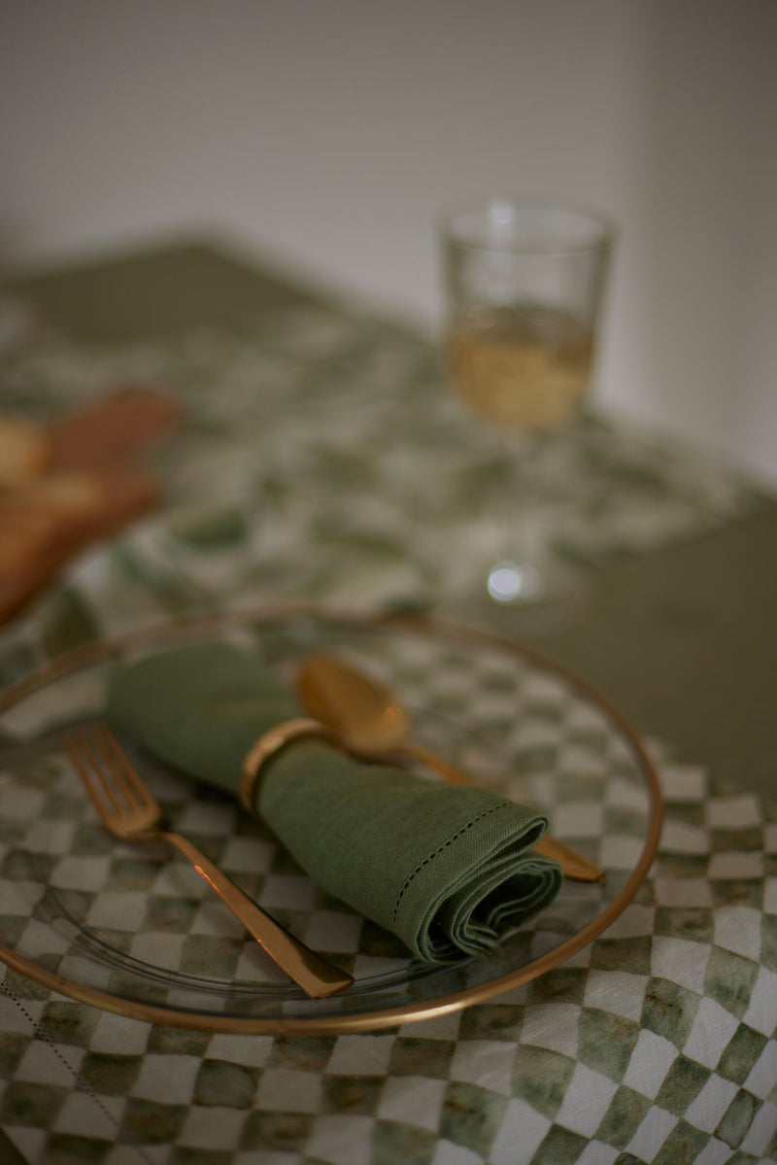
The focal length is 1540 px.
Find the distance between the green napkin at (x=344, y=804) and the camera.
53.1 cm
